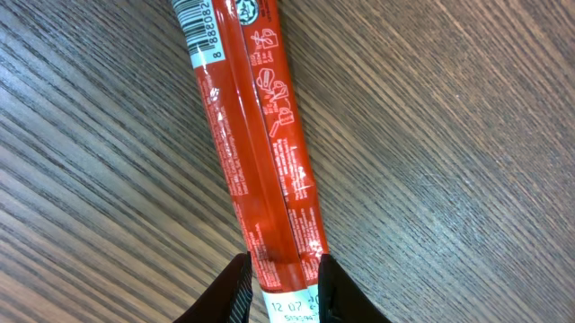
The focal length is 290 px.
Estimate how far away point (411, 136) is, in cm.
10.3
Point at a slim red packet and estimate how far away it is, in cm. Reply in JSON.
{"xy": [230, 28], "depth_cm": 8.7}
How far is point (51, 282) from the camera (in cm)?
12.5
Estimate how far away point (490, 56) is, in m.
0.095
